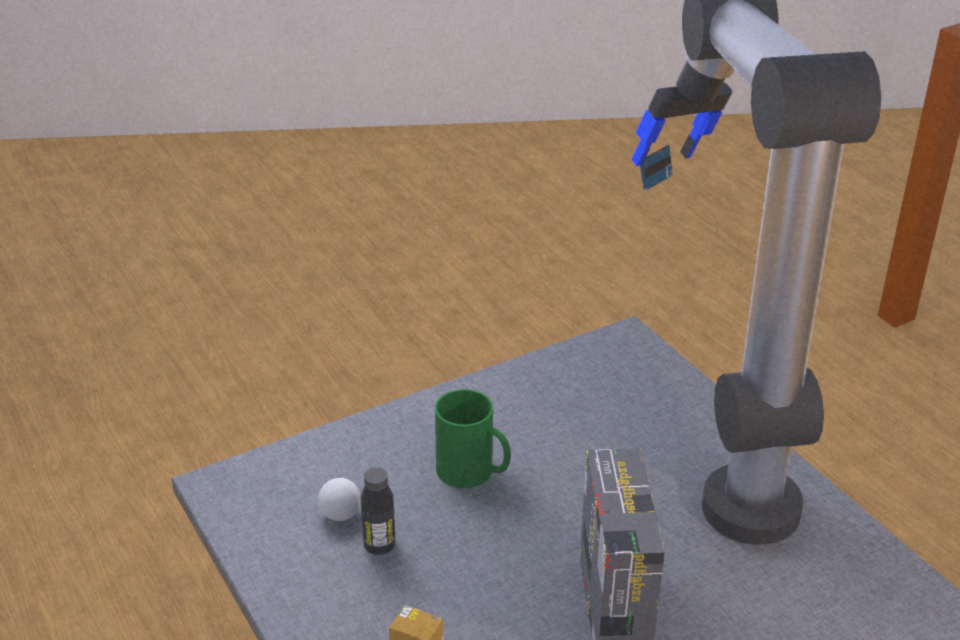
Prompt: Compare the depth of the point at 20,451 and the card at 656,168; which is closer to the camera?
Response: card at 656,168

Prompt: The mug at 468,442 — depth (m)?
Response: 1.75

Prompt: Can you tell how far the point at 57,326 is from the camera (m)?
Response: 3.27

Prompt: Depth of the box at 620,547 from the viewer (m)?
Response: 1.45

Prompt: Roughly how much farther back than the point at 588,577 is the point at 179,428 (m)?
Response: 1.35

Prompt: How far away does the ball at 339,499 sit from the point where this was shot (m)?
Response: 1.71

Prompt: Give the 3D distance separating the ball at 339,499 and the box at 620,547. (in m)
Response: 0.43

